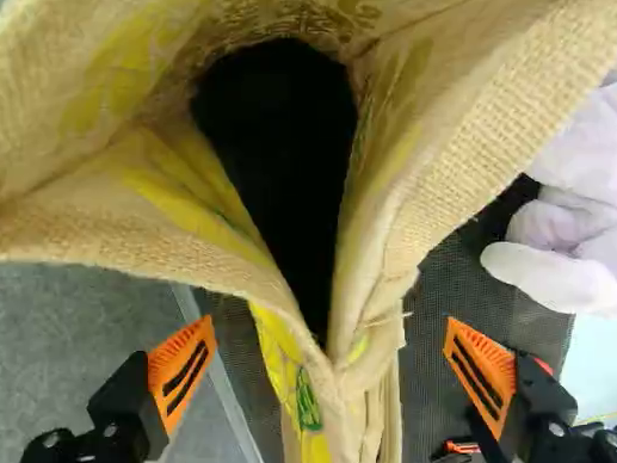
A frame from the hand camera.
Camera-to-point at (458, 351) range? Answer in a sentence.
Answer: The image puts the point at (458, 351) at a depth of 15.0 cm.
Distance from camera: which is greater, the point at (531, 302) or the point at (470, 444)? Answer in a sentence.
Answer: Ranking the point at (531, 302) and the point at (470, 444) by depth, the farther comes out as the point at (470, 444).
How far does the point at (14, 357) lie from the point of view of this shot? Answer in a sentence.
Answer: The distance between the lens and the point at (14, 357) is 21.1 cm.
So how far away from us is the point at (155, 421) in this picture? Answer in a sentence.
Answer: As far as I can tell, the point at (155, 421) is 11.4 cm from the camera.
What's the camera's distance to the point at (456, 332)? Answer in a sentence.
Answer: The point at (456, 332) lies at roughly 15.4 cm from the camera.
